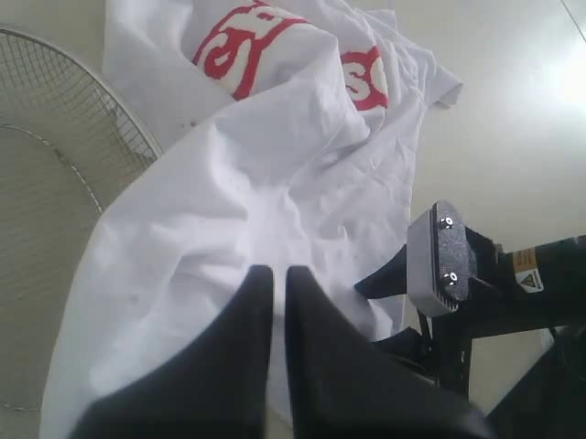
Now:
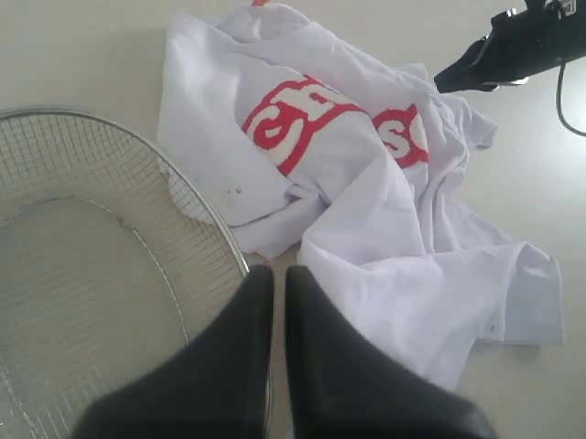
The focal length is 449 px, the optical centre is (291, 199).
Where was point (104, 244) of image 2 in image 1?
[41, 178]
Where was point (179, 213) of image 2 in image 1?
[125, 148]
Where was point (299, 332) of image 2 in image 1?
on the gripper
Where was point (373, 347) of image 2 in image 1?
on the gripper
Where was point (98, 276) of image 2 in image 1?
[35, 211]
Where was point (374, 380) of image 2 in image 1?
on the gripper
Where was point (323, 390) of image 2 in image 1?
on the gripper
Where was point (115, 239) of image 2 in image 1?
[54, 172]
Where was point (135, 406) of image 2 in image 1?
on the gripper
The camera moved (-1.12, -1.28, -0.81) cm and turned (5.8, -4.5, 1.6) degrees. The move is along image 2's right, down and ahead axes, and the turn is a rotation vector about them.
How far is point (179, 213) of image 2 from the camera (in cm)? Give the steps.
In image 1: (125, 148)
Lens distortion: small
Without the rotation = (125, 148) rotated by (-5.8, 4.5, -1.6) degrees = (164, 198)
Disparity in x = 164 − 179 = -15 px
Pixels from centre = 164 − 291 = -127 px
Depth = (focal length × move right − pixels from centre × move ahead) / disparity = (449 × (-1.12) − (-127) × (-0.81)) / (-15) = (-502.88 − 102.87) / (-15) = -605.75 / (-15) = 40.4 cm
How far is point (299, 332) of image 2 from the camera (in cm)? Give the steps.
In image 1: it moves with the camera, so can't triangulate
Depth ≈ 8.3 cm
